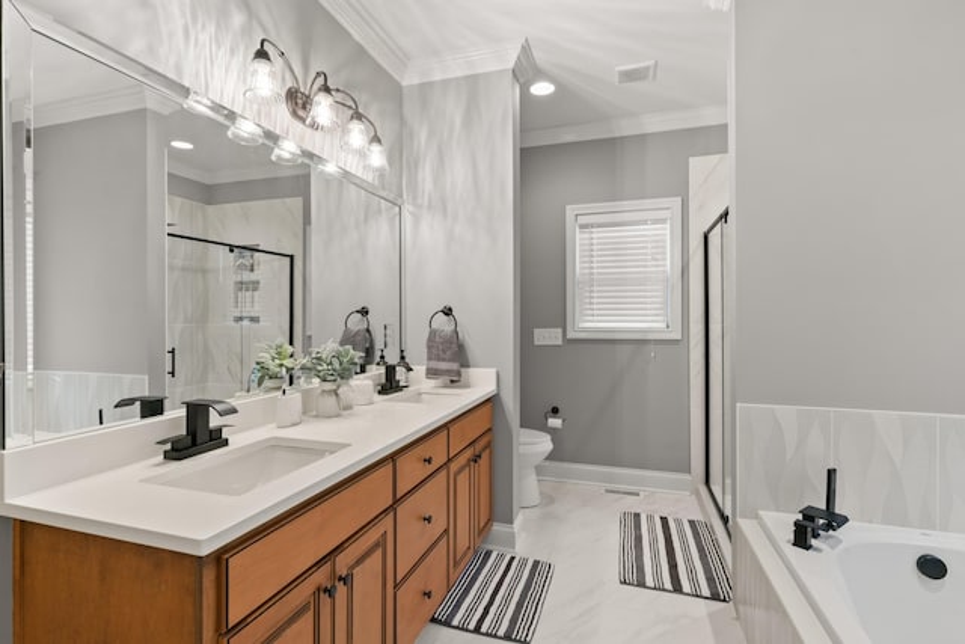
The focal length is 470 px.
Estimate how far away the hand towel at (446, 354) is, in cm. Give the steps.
Opposite edges: (444, 328), (444, 379)
True size ~ 27.7 cm
Size in the image = 379 - 328 = 51 px
Distance = focal length * true size / size in the image = 470 * 27.7 / 51 = 255.3 cm
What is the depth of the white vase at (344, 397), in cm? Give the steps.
Opposite edges: (343, 380), (346, 410)
True size ~ 12.4 cm
Size in the image = sqrt((346 - 343)**2 + (410 - 380)**2) = 30 px
Distance = focal length * true size / size in the image = 470 * 12.4 / 30 = 194.3 cm
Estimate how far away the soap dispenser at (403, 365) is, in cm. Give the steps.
Opposite edges: (402, 348), (406, 387)
True size ~ 20.8 cm
Size in the image = sqrt((406 - 402)**2 + (387 - 348)**2) = 39 px
Distance = focal length * true size / size in the image = 470 * 20.8 / 39 = 250.7 cm
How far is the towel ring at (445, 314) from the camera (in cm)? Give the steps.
Opposite edges: (427, 321), (458, 321)
True size ~ 17.0 cm
Size in the image = 458 - 427 = 31 px
Distance = focal length * true size / size in the image = 470 * 17.0 / 31 = 257.7 cm
